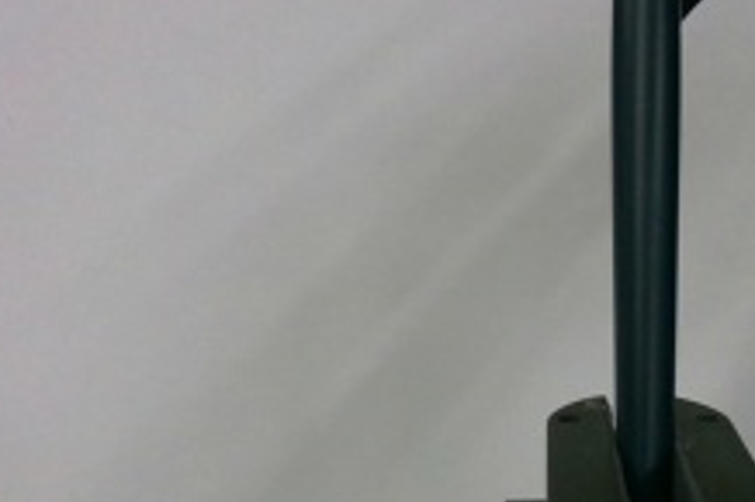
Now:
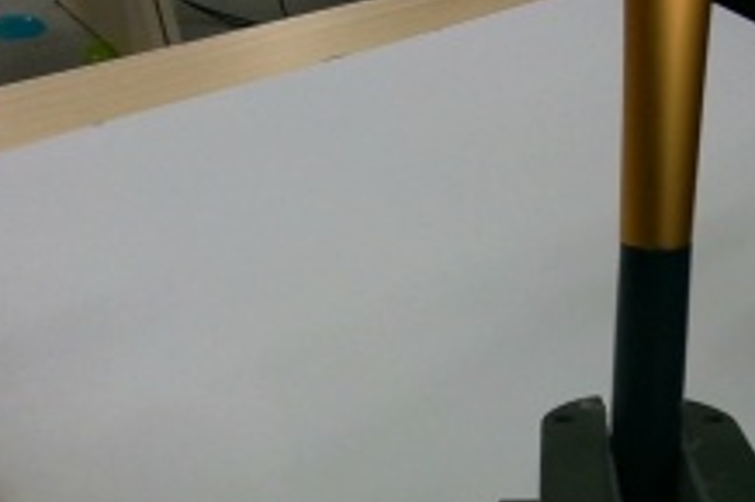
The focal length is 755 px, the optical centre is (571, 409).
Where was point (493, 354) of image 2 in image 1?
[299, 248]
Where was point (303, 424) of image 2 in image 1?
[92, 380]
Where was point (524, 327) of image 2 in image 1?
[331, 207]
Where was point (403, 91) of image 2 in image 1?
out of view
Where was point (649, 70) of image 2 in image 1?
moved
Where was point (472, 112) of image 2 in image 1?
out of view
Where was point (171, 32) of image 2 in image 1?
out of view
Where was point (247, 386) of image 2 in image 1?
[19, 351]
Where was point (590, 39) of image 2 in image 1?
out of view
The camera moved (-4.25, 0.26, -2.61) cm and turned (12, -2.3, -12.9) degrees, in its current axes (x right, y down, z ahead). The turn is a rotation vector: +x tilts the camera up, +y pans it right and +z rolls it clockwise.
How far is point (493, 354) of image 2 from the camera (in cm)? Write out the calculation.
Match in image 1: (299, 248)
Lens distortion: small
With the camera's turn undone = (299, 248) rotated by (-12, 2.3, 12.9) degrees = (364, 358)
Disparity in x = 364 - 493 = -129 px
Pixels from centre = 364 - 571 = -207 px
Depth = (focal length · move right - pixels from centre · move ahead) / disparity = (755 · (-4.25) - (-207) · (-2.61)) / (-129) = (-3208.75 - 540.27) / (-129) = -3749.02 / (-129) = 29.1 cm
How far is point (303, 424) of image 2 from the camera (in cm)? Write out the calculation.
Match in image 1: (92, 380)
Lens distortion: small
With the camera's turn undone = (92, 380) rotated by (-12, 2.3, 12.9) degrees = (134, 436)
Disparity in x = 134 - 303 = -169 px
Pixels from centre = 134 - 571 = -437 px
Depth = (focal length · move right - pixels from centre · move ahead) / disparity = (755 · (-4.25) - (-437) · (-2.61)) / (-169) = (-3208.75 - 1140.57) / (-169) = -4349.32 / (-169) = 25.7 cm
